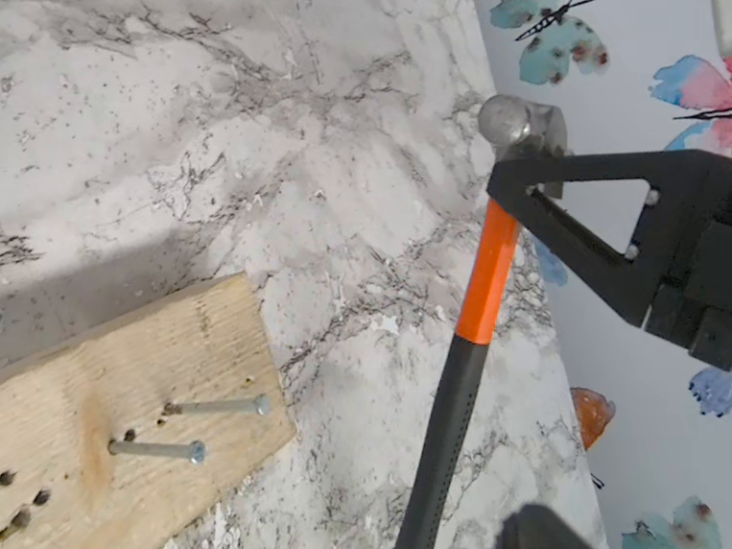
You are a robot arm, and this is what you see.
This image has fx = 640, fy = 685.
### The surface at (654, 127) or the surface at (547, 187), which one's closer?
surface at (547, 187)

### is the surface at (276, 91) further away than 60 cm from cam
no

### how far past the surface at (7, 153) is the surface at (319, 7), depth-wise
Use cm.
22.2

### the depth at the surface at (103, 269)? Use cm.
29.3

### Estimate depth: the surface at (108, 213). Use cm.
29.9

